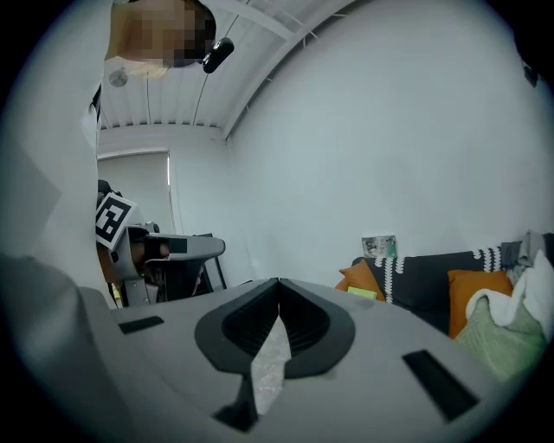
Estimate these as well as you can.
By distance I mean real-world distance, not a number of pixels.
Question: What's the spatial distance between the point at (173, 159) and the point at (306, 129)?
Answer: 6.9 ft

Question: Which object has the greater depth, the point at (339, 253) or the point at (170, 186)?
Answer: The point at (170, 186)

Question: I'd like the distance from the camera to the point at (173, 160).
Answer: 5.6 ft

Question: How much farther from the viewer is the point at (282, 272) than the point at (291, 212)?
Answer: 0.7 ft

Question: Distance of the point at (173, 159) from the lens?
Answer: 5.6 ft

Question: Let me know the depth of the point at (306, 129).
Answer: 3.3 ft

